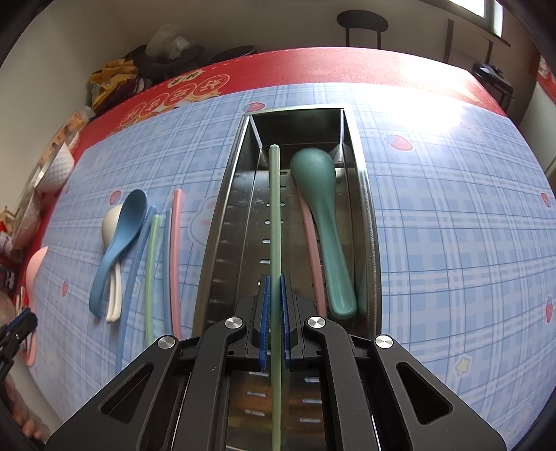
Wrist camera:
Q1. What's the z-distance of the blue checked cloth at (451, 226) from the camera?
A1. 131 mm

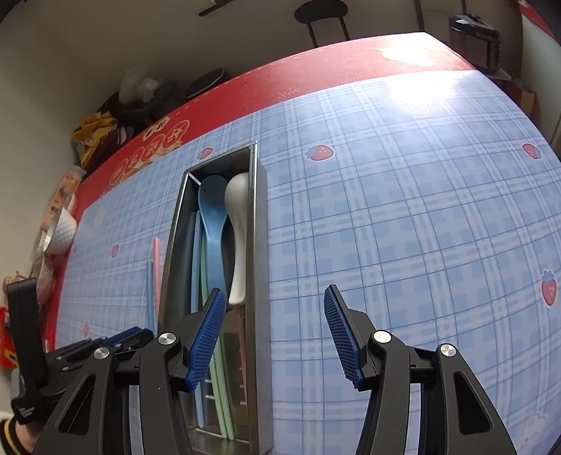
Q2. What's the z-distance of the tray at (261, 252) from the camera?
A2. 181 mm

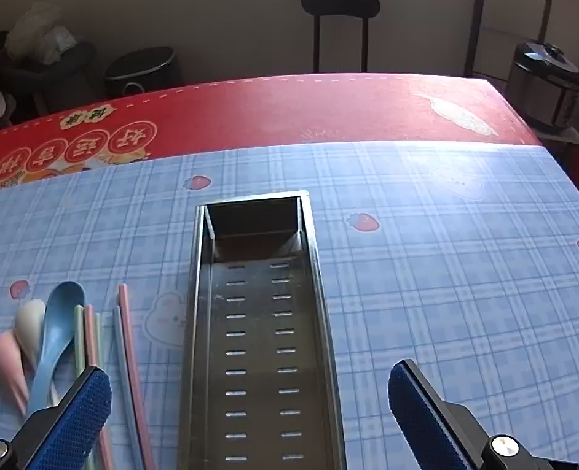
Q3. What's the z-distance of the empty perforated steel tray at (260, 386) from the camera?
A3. 251 mm

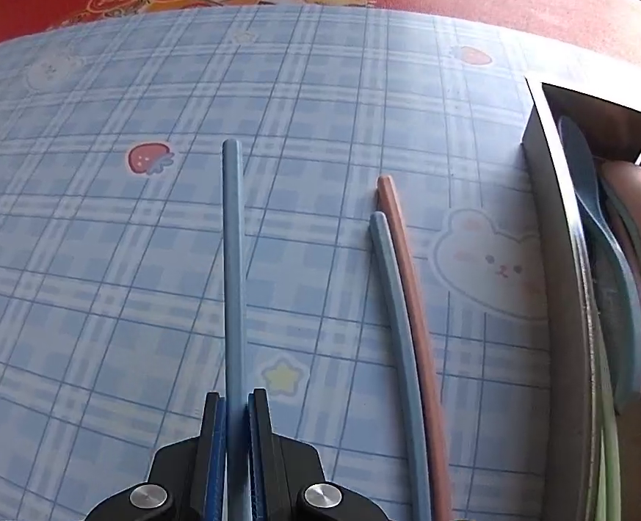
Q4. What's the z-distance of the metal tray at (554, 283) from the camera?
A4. 172 mm

